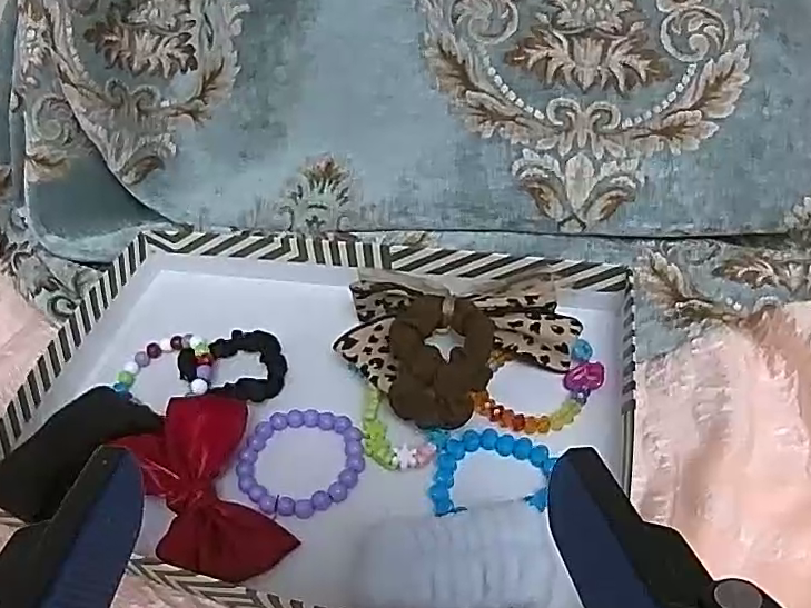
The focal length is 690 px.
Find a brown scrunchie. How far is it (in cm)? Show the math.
Pixel: (437, 388)
Endpoints: (392, 357), (491, 366)
Span in pixels = sqrt((491 - 392)**2 + (366 - 357)**2) = 99 px
Physical span ~ 5.3 cm
Distance = focal length * physical span / span in pixels = 690 * 5.3 / 99 = 36.9 cm
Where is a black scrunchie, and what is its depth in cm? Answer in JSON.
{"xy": [258, 388], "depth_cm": 38.5}
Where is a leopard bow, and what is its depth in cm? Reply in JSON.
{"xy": [524, 314], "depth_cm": 37.6}
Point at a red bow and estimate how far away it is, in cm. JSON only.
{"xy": [220, 539], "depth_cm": 30.6}
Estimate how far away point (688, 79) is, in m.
0.37
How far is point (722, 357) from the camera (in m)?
0.34
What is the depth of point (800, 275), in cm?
35.1
